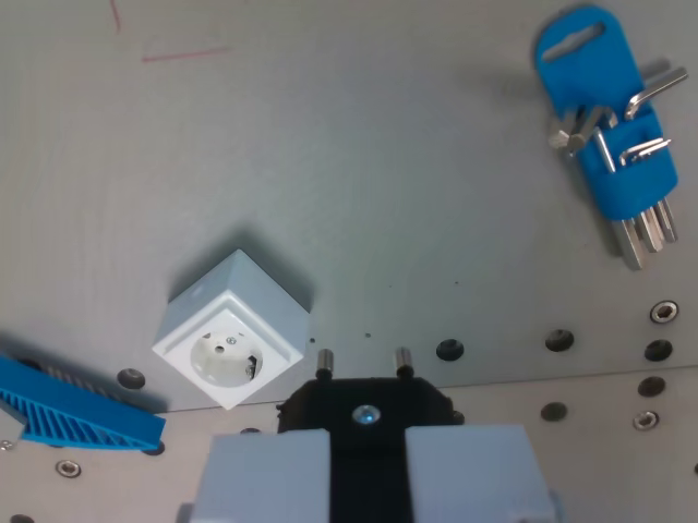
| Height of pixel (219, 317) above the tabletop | 0.051 m |
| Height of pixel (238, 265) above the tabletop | 0.018 m |
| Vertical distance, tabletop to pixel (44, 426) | 0.031 m |
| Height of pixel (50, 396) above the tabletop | 0.024 m |
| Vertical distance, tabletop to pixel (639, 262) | 0.015 m |
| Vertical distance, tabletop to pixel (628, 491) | 0.000 m |
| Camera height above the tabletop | 0.351 m |
